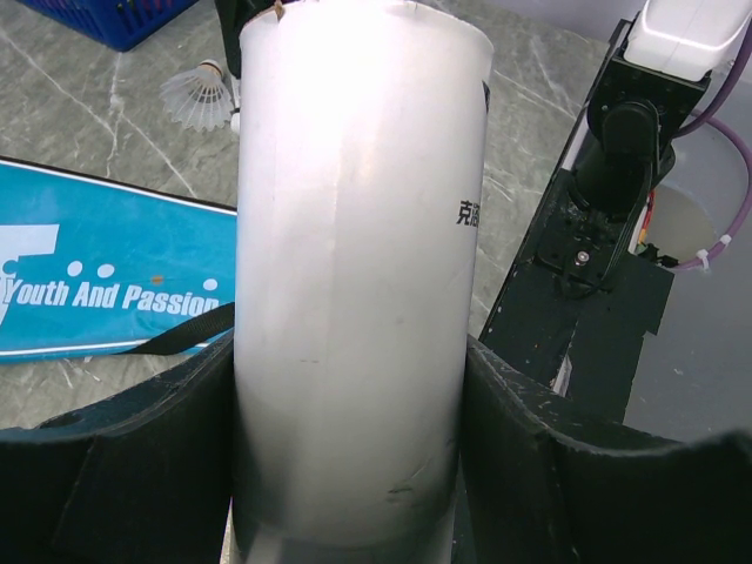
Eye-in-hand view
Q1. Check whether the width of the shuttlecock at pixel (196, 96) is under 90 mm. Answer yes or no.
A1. Yes

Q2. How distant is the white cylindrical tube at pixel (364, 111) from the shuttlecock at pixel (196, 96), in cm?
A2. 46.1 cm

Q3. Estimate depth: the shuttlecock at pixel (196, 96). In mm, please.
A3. 479 mm

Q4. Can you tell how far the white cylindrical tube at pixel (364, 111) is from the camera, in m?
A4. 0.089 m

